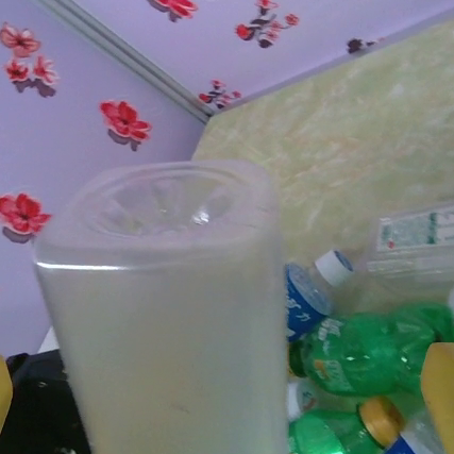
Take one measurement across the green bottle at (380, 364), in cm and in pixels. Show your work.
Actual size ≈ 5.4 cm
Opposite edges: (379, 313), (381, 393)
Size in pixels = √((381 - 379)² + (393 - 313)²) = 80 px
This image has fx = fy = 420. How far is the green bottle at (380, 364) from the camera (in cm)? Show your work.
Distance from the camera = focal length × actual size / size in pixels = 420 × 5.4 / 80 = 28.4 cm
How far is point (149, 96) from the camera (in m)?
0.888
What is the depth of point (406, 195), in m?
0.398
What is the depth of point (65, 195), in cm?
79.0
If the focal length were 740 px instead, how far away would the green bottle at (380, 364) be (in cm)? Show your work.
Distance from the camera = focal length × actual size / size in pixels = 740 × 5.4 / 80 = 50.0 cm
